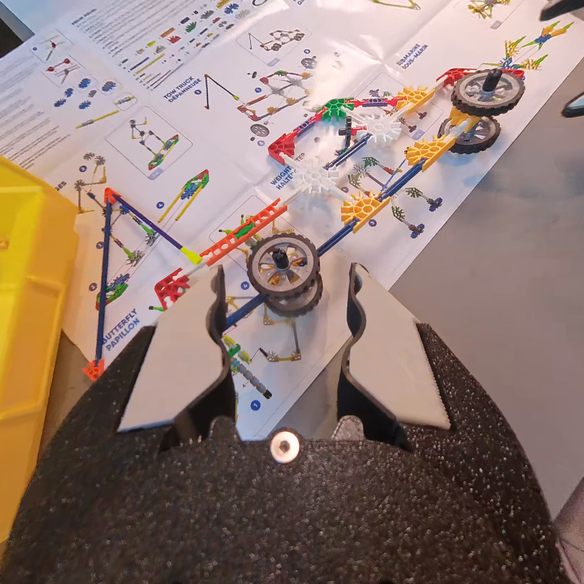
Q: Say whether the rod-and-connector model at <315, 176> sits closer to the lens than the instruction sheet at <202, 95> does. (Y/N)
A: Y.
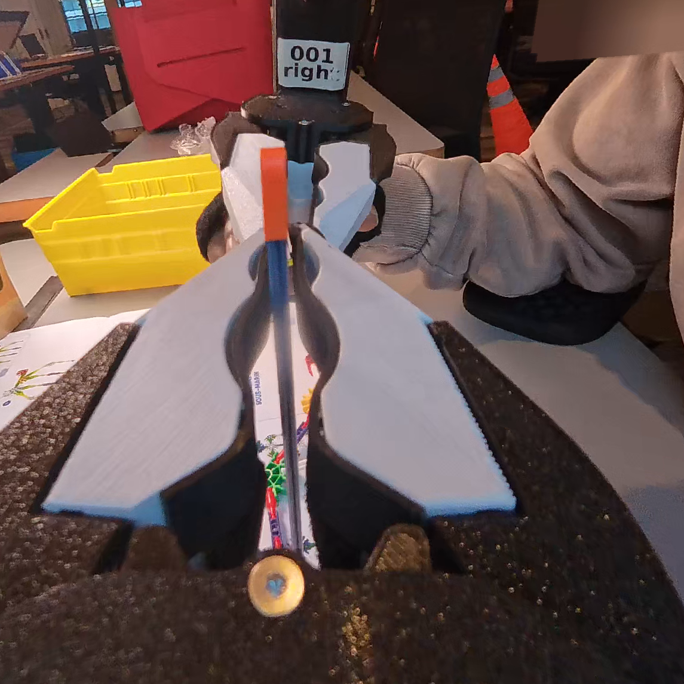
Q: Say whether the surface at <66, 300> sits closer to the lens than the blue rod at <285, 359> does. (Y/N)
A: N.
